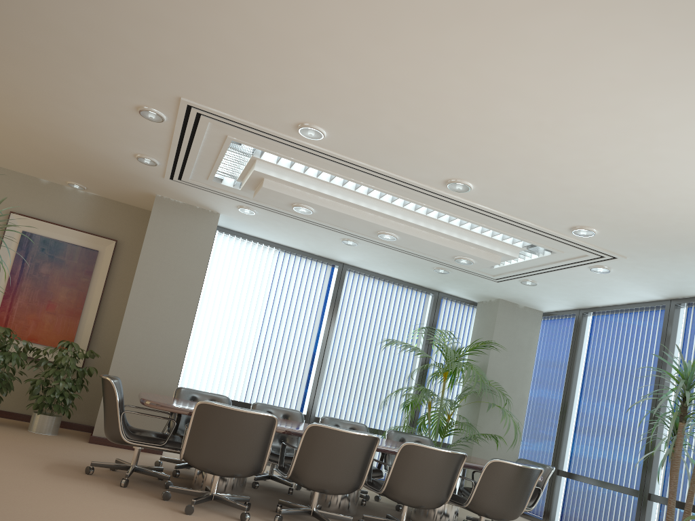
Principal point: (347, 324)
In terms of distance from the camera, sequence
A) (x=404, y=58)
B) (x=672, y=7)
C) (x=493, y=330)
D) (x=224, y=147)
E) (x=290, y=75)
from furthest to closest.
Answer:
(x=493, y=330) > (x=224, y=147) > (x=290, y=75) > (x=404, y=58) > (x=672, y=7)

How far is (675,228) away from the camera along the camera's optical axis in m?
5.00

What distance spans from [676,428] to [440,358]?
13.2 ft

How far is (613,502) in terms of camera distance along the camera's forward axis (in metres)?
7.32

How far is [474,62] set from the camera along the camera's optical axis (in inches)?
131

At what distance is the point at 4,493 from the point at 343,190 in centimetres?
373

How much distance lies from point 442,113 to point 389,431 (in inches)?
172

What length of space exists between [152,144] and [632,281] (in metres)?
5.27

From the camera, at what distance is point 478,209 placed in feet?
18.0

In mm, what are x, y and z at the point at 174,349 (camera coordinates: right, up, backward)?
(-2093, -310, -7253)

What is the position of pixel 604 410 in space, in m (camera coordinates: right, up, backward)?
(3.32, -1.11, -7.74)

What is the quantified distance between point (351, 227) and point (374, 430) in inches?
143

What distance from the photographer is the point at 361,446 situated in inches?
190

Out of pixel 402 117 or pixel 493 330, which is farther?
pixel 493 330

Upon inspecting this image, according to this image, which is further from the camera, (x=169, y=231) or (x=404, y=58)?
(x=169, y=231)

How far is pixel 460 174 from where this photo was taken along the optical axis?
485cm

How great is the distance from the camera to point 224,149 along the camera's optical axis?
5360mm

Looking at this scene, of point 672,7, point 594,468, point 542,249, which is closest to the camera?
point 672,7

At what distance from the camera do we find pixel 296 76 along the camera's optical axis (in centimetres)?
387

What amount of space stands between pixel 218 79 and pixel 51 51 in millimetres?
1235

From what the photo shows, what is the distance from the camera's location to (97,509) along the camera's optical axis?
407 cm

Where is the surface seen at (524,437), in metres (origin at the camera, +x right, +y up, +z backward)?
(2.71, -1.74, -9.18)

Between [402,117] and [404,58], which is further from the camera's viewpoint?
[402,117]
